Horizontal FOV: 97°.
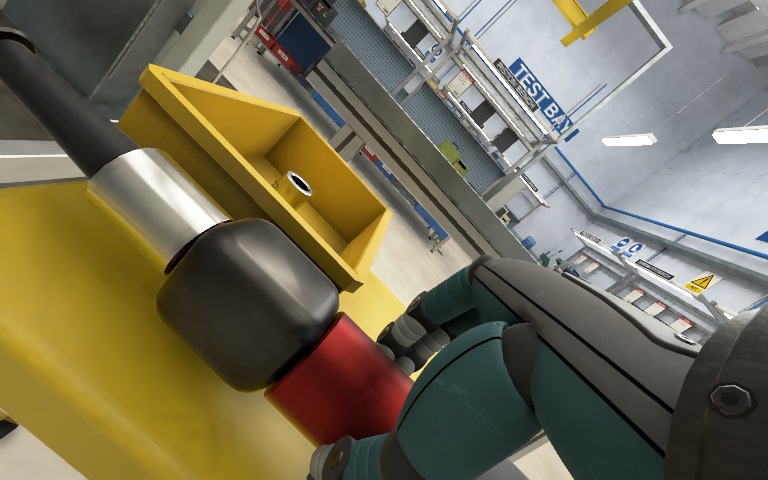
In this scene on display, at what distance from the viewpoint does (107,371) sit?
0.114 metres

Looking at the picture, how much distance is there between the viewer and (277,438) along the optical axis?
145 mm

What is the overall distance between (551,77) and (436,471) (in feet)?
30.576

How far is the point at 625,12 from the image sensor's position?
287.40 inches

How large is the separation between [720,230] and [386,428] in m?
7.454

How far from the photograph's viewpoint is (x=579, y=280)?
83 millimetres

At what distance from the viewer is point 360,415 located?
117 mm

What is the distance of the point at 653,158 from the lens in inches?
313.43

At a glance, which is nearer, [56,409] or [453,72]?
[56,409]

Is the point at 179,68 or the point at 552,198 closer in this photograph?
the point at 179,68

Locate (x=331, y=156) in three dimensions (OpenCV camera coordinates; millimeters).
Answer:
(-52, -82, 338)

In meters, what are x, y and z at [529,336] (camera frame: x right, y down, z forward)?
(0.031, 0.020, 0.072)

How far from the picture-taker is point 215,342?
0.116 meters

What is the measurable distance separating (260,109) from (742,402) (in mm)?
277

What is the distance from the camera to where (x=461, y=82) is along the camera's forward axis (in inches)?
182.62

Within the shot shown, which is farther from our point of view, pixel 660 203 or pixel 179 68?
pixel 660 203

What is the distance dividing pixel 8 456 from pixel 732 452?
2.813 ft

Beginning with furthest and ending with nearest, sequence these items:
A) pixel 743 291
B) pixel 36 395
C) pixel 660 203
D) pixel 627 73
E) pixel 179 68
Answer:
pixel 627 73, pixel 660 203, pixel 743 291, pixel 179 68, pixel 36 395

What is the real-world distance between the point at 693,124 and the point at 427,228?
271.20 inches

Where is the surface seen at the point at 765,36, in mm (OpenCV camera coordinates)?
(7037, -3754, 6339)

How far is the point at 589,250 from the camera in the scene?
751.8 cm

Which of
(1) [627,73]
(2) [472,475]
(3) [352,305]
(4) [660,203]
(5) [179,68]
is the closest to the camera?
(2) [472,475]

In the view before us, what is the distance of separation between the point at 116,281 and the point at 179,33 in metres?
1.080
